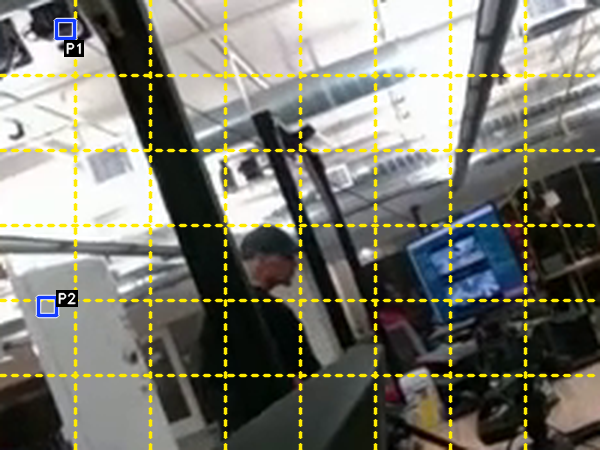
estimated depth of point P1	3.89 metres.
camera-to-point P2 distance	5.94 metres.
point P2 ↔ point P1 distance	2.55 metres.
